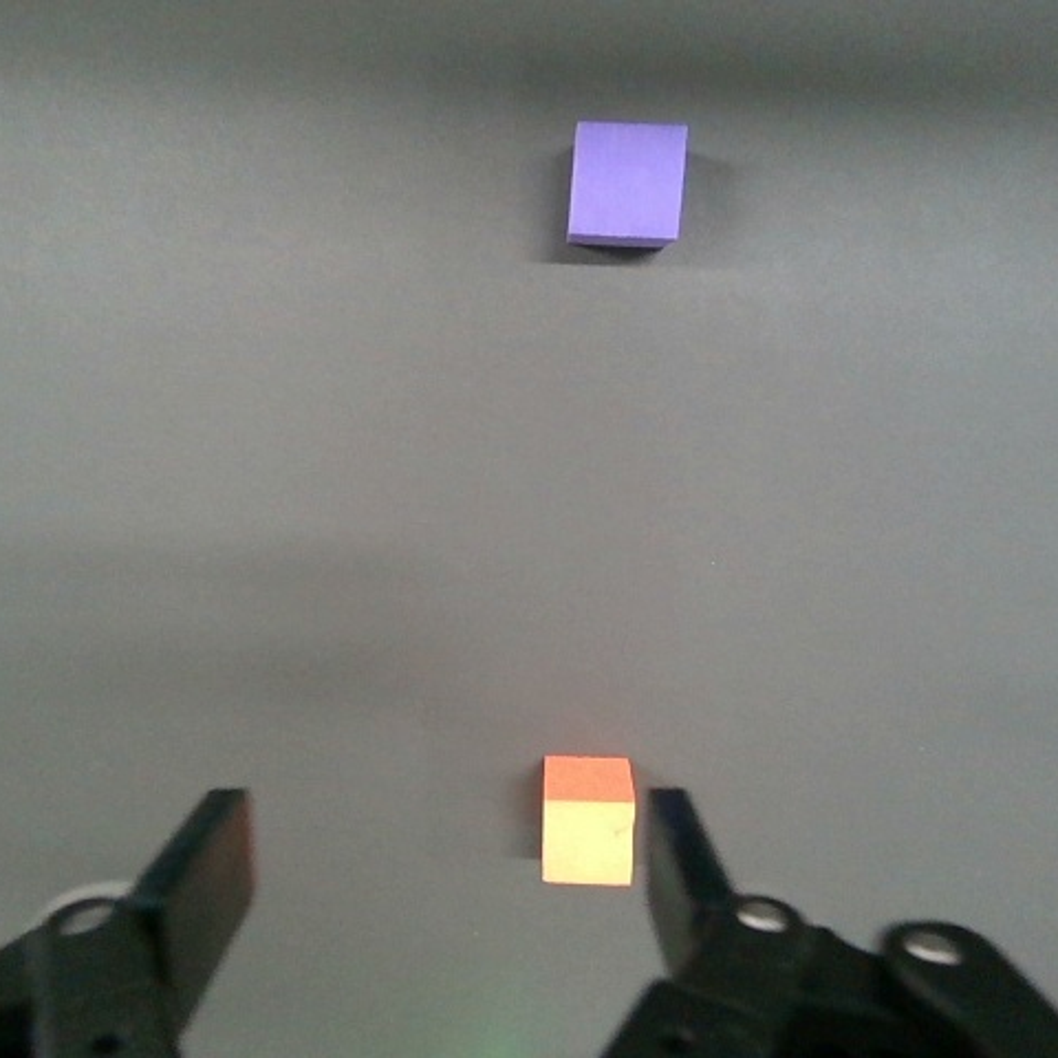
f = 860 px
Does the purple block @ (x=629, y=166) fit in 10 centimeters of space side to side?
yep
